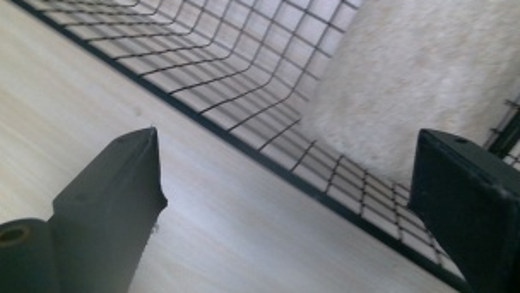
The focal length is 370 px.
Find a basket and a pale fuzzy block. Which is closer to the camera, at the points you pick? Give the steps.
Basket: at (211, 5), depth ≈ 20.6 cm
Pale fuzzy block: at (440, 40), depth ≈ 11.4 cm
Compare the depths: 11.4 < 20.6
Answer: pale fuzzy block
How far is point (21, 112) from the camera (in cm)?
26.9
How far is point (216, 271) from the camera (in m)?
0.227
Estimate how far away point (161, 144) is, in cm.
22.9
